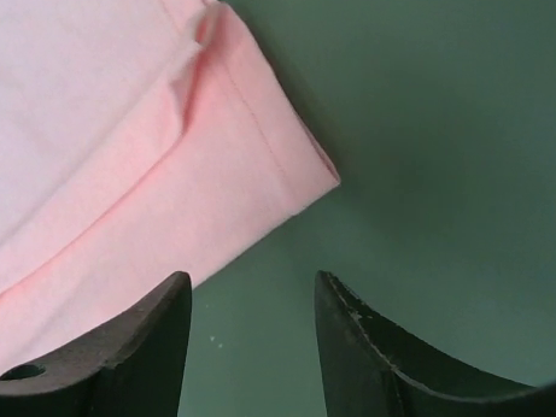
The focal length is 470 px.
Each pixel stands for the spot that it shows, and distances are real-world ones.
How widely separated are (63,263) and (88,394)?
225 mm

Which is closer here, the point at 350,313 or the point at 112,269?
the point at 350,313

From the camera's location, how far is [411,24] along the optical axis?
0.17m

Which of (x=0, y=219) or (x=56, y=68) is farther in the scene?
(x=0, y=219)

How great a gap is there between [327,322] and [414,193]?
0.07 m

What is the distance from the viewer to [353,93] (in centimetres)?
17.9

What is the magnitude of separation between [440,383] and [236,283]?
14.6 cm

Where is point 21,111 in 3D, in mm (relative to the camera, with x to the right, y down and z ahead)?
(-153, -58, 277)

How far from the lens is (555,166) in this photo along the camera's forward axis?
0.15m

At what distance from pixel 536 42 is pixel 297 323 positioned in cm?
13.1

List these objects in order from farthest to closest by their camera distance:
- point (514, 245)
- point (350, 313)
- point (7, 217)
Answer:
point (7, 217) → point (514, 245) → point (350, 313)

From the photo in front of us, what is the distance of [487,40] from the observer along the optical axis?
0.16m

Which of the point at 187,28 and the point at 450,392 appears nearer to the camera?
the point at 450,392

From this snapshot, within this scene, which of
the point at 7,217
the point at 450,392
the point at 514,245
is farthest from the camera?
the point at 7,217

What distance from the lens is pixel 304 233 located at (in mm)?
191

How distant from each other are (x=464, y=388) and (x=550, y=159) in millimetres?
111

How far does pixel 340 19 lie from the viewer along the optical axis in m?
0.18

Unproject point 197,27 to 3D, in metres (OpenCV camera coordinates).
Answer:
(-0.036, -0.082, 0.212)

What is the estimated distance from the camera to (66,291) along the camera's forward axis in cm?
26.2

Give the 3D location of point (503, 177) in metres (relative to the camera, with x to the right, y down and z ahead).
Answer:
(0.074, -0.010, 0.156)

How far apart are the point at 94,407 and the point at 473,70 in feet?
0.50

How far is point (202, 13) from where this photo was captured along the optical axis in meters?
0.21

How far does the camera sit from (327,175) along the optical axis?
184 mm
